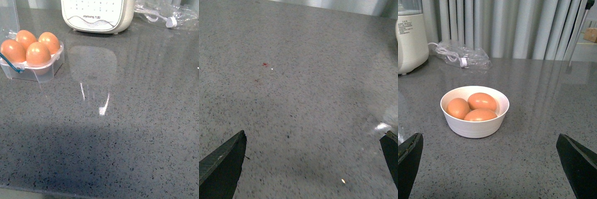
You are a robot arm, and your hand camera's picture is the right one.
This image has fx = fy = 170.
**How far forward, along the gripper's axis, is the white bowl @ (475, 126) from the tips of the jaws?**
That'd be 117 millimeters.

